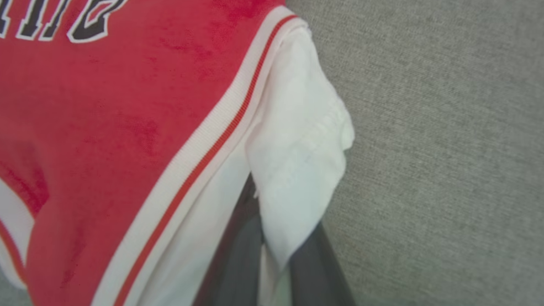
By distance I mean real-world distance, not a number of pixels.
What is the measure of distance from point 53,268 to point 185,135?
2.95 inches

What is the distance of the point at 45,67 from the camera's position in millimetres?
125

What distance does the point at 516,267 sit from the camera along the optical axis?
11.5cm

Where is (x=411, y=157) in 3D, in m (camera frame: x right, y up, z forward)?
(0.062, -0.002, 0.121)

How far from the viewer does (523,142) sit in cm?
12.1

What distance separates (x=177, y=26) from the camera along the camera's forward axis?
0.398 feet

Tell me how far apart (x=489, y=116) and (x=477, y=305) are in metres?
0.082

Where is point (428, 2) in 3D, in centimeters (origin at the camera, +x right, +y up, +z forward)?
(7.9, 7.6, 13.2)

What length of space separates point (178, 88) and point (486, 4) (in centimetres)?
15.8

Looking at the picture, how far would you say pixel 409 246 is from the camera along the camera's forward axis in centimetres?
11.7

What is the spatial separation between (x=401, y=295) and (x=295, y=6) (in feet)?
0.460

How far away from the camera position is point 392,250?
0.117 m

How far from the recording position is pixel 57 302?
0.345 feet

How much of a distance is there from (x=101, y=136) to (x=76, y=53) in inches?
2.04

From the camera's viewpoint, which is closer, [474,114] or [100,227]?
[100,227]

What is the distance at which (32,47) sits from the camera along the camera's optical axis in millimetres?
130

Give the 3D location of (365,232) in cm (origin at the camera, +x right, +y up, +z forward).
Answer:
(4.0, -3.4, 11.8)

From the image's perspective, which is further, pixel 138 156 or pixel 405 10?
pixel 405 10

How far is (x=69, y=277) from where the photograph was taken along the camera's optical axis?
10.5 centimetres

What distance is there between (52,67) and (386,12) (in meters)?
0.168
